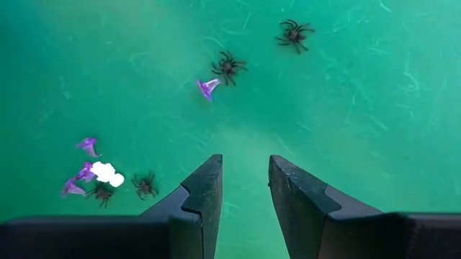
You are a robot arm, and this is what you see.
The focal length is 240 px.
* **offset from gripper axis to the small black spider at [293, 36]:** 4.9 centimetres to the right / 6.0 centimetres up
* **remaining TCP advance to the small black spider at [293, 36]:** 13.9 centimetres
